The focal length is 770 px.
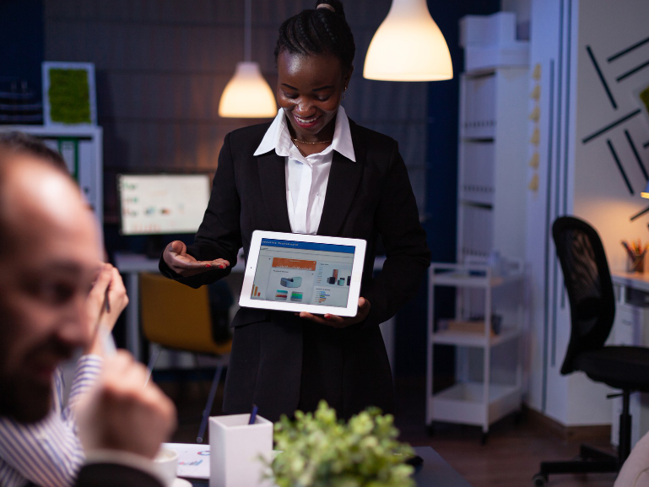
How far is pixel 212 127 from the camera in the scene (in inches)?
195

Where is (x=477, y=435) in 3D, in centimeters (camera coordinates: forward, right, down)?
(414, 83, 104)

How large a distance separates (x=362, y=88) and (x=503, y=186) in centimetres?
114

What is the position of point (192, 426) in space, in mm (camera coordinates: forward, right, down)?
(4252, -736, 1023)

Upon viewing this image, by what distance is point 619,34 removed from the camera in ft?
13.1

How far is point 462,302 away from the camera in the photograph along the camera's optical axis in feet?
16.0

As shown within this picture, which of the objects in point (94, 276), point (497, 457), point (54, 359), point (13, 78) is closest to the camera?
point (54, 359)

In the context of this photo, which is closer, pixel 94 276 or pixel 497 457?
pixel 94 276

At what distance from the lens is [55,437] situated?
1.01 meters

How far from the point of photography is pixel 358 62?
5.06m

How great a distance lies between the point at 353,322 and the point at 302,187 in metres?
0.34

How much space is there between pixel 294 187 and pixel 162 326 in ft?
8.16

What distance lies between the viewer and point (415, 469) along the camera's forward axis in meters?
1.36

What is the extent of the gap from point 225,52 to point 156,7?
50 centimetres

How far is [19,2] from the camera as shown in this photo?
4.66 meters

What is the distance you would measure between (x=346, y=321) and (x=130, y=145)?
3610 mm

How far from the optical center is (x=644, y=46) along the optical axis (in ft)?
13.2

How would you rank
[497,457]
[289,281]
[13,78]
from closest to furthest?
[289,281], [497,457], [13,78]

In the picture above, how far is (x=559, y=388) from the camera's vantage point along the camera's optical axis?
13.3 feet

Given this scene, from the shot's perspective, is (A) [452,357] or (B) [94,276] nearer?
(B) [94,276]

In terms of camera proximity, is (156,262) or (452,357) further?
(452,357)

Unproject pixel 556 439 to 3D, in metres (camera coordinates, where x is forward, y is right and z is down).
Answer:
(4.07, 1.23, 1.04)

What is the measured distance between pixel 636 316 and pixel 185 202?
2.65 metres
